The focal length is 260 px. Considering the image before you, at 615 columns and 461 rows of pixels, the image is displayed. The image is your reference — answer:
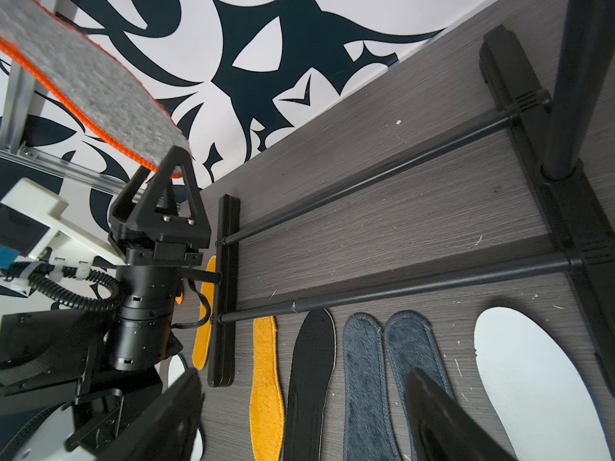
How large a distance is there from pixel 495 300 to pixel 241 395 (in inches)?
17.45

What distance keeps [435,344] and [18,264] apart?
15.53 inches

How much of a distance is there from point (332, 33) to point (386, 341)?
1.464 feet

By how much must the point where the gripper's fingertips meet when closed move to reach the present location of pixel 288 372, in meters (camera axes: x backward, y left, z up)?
(-0.331, 0.033, -0.168)

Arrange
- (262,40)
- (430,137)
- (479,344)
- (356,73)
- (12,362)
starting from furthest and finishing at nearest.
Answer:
(356,73) > (262,40) > (430,137) > (479,344) > (12,362)

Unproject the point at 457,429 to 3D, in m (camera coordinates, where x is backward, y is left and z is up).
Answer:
(-0.070, -0.041, -0.050)

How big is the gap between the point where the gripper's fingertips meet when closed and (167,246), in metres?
0.181

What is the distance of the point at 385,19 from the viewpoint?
1.332ft

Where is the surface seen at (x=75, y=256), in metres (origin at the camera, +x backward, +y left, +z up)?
(-0.211, 0.190, -0.020)

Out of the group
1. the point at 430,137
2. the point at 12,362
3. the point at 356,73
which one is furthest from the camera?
the point at 356,73

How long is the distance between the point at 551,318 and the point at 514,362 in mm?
52

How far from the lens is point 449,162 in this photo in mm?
342

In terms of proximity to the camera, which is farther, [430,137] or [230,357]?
[230,357]

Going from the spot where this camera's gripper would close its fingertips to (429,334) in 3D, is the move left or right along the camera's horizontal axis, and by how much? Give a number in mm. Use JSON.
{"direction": "right", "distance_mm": 144}

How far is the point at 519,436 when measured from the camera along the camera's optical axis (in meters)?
0.236

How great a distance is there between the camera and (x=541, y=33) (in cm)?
31.0

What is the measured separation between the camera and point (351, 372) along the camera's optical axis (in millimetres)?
351

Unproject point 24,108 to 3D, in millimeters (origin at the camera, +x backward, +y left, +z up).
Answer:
(-497, 543, 219)

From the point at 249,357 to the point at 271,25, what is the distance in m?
0.536

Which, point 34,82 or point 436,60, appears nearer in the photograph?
point 436,60

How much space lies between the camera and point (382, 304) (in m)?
0.355

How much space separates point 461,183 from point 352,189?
0.156 metres

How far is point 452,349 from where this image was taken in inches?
11.47

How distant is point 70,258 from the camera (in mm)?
210

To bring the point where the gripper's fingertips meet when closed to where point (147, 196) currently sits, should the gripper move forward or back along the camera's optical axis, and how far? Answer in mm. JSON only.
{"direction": "forward", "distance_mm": 117}

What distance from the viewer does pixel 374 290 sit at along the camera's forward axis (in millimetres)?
335
